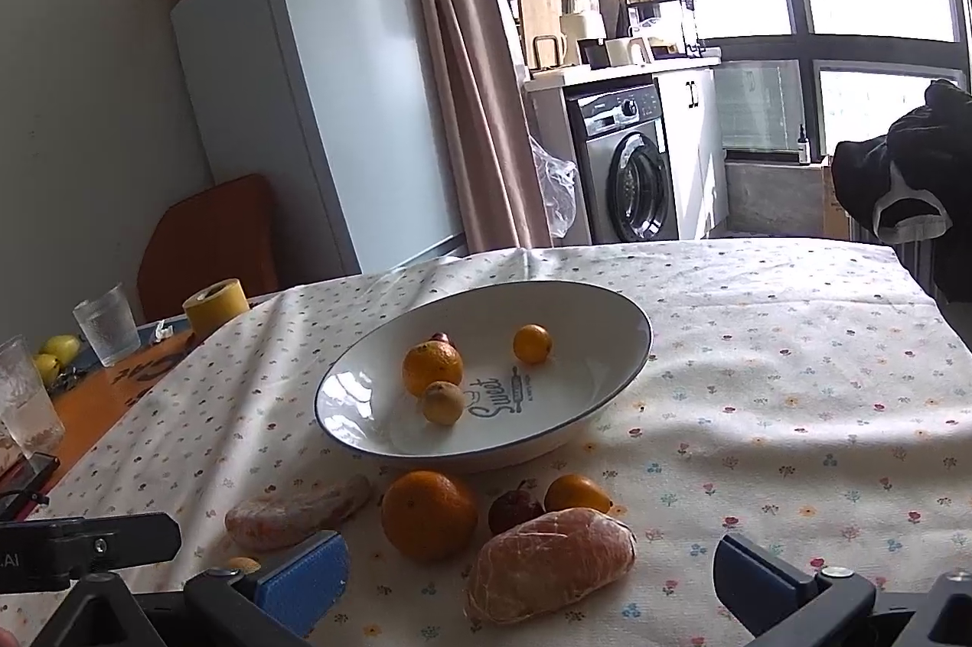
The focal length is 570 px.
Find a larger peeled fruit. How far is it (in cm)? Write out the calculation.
Position in the image: (548, 563)
Endpoints: (465, 599), (628, 529)
Size in the image = √((628 − 465)² + (599 − 529)²) = 177 px
Actual size ≈ 7.3 cm
Distance from the camera = focal length × actual size / size in the image = 570 × 7.3 / 177 = 23.5 cm
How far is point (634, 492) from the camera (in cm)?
26.8
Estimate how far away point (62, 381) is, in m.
0.638
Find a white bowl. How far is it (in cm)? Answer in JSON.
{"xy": [526, 411], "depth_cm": 33.5}
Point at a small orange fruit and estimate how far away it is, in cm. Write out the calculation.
Position in the image: (428, 515)
Endpoints: (384, 495), (470, 538)
Size in the image = √((470 − 384)² + (538 − 495)²) = 96 px
Actual size ≈ 4.3 cm
Distance from the camera = focal length × actual size / size in the image = 570 × 4.3 / 96 = 25.5 cm
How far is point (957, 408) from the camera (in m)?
0.256
